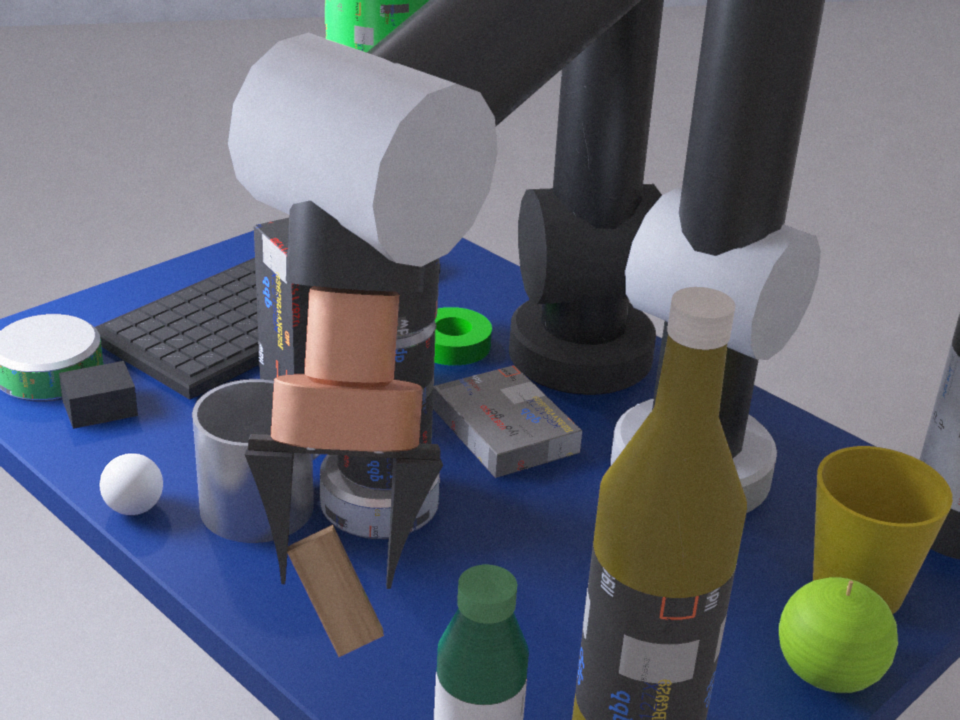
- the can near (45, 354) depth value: 1065 millimetres
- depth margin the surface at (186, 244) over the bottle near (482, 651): 1920 millimetres
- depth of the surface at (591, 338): 1116 millimetres
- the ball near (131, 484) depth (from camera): 932 millimetres
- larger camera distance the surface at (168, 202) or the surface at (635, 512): the surface at (168, 202)
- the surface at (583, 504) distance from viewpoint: 993 millimetres
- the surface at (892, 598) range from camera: 893 millimetres
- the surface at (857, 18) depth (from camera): 4044 millimetres
